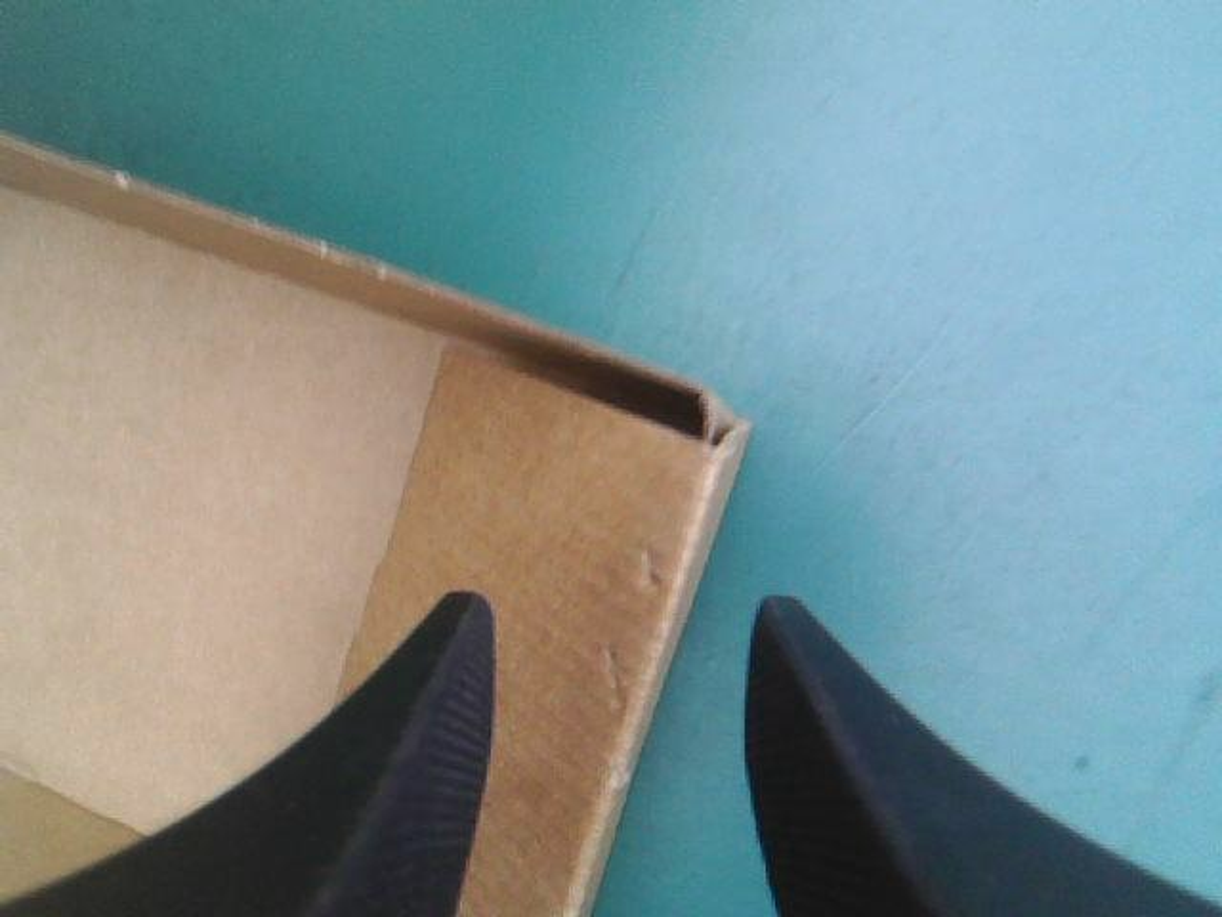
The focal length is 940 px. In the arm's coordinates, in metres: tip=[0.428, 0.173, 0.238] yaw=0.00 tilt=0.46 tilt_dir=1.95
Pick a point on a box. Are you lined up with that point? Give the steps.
Box: at (273, 440)
Where the gripper would land: (708, 559)
Gap right in the image ≈ -0.134 m
Gap up in the image ≈ 0.033 m
Image right, in the arm's axes = (cos(yaw), sin(yaw)) = (cos(0.00), sin(0.00)) = (1.000, 0.000)
Image up, in the arm's axes = (-sin(yaw), cos(yaw)) = (0.000, 1.000)
Move = gap right × image right + gap up × image up = -0.134 × (1.000, 0.000) + 0.033 × (0.000, 1.000) = (-0.134, 0.033) m
Target = tip + move = (0.428, 0.173) + (-0.134, 0.033) = (0.294, 0.206) m
Distance to move = √((-0.134)² + 0.033²) = 0.138 m
Lined up (within 0.02 m)? 0.138 ≥ 0.02, so no
